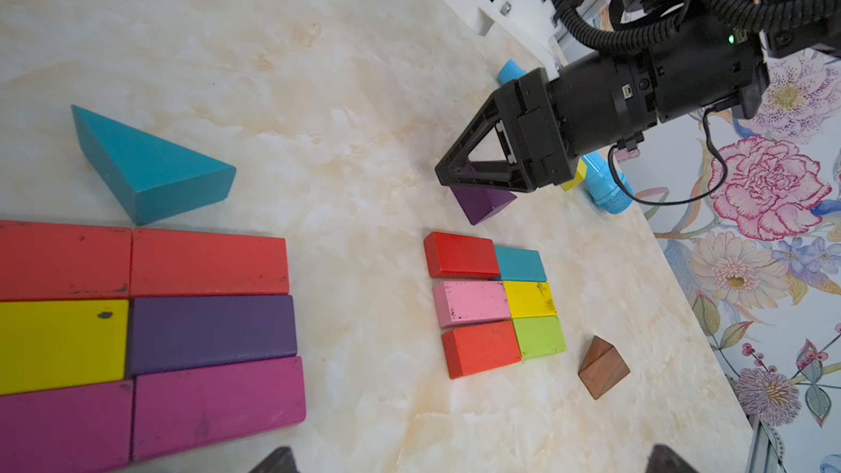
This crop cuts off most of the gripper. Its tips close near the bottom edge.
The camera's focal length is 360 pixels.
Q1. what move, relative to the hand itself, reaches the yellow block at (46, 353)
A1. 149 millimeters left, 5 millimeters up and 36 millimeters forward

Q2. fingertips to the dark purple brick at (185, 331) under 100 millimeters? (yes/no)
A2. no

